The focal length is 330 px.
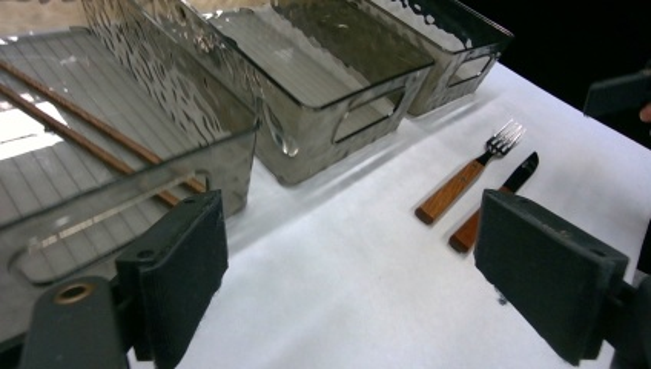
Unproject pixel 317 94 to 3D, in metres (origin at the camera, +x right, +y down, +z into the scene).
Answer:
(-0.009, -0.092, 0.339)

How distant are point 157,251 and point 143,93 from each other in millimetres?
260

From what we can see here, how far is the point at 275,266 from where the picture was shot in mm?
210

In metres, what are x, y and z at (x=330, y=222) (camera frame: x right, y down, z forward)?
(0.004, 0.027, 0.243)

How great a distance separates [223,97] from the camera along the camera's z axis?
0.195 metres

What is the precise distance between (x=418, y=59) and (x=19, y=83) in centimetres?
31.9

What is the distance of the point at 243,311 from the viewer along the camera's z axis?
188 mm

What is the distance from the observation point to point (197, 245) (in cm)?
8.0

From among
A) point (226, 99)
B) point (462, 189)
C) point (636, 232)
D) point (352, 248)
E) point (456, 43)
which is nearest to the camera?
point (226, 99)

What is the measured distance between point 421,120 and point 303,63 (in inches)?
5.68

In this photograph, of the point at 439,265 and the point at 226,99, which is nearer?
the point at 226,99

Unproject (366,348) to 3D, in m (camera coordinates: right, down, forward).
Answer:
(0.023, 0.094, 0.192)

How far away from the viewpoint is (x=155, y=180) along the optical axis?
0.480ft

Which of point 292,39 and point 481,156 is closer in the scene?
point 481,156

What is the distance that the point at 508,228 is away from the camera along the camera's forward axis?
8.4 centimetres

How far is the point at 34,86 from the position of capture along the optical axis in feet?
0.814

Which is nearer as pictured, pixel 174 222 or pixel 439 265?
pixel 174 222

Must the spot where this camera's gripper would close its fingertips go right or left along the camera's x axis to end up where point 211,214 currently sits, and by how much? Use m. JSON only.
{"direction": "left", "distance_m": 0.040}

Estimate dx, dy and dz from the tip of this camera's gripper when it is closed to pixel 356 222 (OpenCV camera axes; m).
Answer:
(0.014, 0.020, 0.136)

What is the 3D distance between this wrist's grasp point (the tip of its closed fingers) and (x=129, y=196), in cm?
9.7

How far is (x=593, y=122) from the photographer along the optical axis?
46.7cm

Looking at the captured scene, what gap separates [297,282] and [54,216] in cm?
12.8

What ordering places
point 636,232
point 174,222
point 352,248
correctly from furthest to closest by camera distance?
point 636,232
point 352,248
point 174,222

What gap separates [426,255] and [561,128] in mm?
322

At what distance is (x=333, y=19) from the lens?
35.2 centimetres

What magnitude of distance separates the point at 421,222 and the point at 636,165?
352 millimetres

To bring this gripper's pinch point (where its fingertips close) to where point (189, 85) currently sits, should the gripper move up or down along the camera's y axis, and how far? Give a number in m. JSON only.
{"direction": "up", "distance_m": 0.072}
